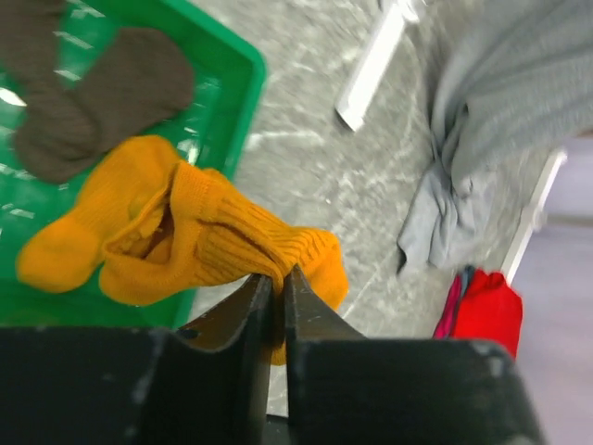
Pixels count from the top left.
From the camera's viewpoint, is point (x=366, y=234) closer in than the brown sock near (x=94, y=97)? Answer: no
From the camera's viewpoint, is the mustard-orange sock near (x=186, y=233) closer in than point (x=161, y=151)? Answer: yes
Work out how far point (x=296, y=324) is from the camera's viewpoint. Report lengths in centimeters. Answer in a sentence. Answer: The camera sees point (x=296, y=324) at a depth of 8 cm.
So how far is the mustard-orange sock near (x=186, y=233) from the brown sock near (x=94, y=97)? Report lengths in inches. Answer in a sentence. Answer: The distance from the mustard-orange sock near (x=186, y=233) to the brown sock near (x=94, y=97) is 7 in.
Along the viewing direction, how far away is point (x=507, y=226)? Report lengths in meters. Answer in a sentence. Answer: The distance between the lens and point (x=507, y=226) is 0.74 m.
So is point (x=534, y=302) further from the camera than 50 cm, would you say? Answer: yes
